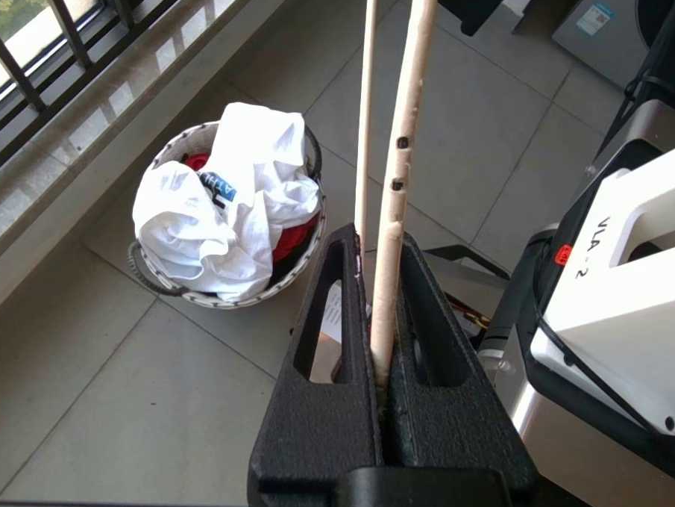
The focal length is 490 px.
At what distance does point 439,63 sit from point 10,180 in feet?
3.931

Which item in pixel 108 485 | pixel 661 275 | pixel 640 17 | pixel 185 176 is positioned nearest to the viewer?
pixel 661 275

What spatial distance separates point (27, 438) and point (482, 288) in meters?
1.035

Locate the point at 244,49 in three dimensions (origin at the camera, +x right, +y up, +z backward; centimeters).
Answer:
(-25.7, 56.0, -133.6)

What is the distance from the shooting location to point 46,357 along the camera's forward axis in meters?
1.071

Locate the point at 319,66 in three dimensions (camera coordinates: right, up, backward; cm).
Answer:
(-5.3, 55.0, -143.3)

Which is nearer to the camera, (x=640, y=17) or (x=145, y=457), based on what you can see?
(x=145, y=457)

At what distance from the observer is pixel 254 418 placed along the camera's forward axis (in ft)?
3.687

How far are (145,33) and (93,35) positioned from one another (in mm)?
114

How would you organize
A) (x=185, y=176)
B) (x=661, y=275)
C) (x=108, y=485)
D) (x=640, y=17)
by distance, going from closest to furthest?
(x=661, y=275) < (x=185, y=176) < (x=108, y=485) < (x=640, y=17)

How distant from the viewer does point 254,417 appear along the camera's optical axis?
3.687 feet

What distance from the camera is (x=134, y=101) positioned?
0.999m

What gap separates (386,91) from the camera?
1450 mm

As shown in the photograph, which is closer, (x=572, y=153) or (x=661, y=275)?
(x=661, y=275)

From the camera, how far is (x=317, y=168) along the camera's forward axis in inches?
36.95

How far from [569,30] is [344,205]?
0.921m

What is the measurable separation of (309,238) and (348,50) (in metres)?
0.792

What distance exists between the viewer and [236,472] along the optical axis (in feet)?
3.569

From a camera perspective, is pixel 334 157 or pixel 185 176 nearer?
pixel 185 176

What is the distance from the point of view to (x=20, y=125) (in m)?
0.877

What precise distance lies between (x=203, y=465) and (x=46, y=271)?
0.576 metres

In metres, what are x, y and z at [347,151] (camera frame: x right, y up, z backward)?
(0.026, 0.285, -1.370)

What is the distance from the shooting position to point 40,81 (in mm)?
906
